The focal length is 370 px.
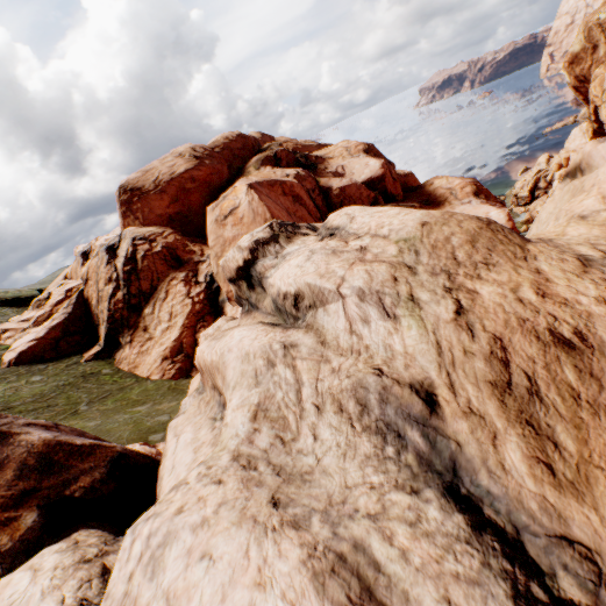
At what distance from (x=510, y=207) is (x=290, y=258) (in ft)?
241

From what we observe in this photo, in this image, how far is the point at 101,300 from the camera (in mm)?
37453

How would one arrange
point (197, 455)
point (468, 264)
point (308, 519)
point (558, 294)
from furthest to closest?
point (197, 455), point (468, 264), point (558, 294), point (308, 519)

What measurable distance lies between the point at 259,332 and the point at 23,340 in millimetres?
43813

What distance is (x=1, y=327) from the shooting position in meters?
41.6

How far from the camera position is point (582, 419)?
5.73 feet

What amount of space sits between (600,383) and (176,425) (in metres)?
4.08

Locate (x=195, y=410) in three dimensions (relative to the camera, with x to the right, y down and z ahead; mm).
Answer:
(-1229, 1229, 4430)

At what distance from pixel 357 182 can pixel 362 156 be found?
839cm

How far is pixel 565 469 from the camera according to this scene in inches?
66.0

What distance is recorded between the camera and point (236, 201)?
30.9 metres

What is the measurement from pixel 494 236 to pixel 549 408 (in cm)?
135

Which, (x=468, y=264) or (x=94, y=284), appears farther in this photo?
(x=94, y=284)

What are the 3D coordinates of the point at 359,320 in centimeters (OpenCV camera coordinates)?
(42, 12, 268)

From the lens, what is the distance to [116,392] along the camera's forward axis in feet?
99.9

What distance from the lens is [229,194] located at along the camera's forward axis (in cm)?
3147

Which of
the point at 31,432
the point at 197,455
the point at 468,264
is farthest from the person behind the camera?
the point at 31,432

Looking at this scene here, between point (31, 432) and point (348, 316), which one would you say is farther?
point (31, 432)

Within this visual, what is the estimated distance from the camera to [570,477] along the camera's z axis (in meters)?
1.65

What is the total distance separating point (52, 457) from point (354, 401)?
10.1 feet

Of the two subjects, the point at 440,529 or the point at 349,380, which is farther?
the point at 349,380

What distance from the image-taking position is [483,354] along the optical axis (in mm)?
2106

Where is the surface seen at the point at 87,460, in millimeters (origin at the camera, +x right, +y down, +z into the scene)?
(-2010, 1464, 3656)
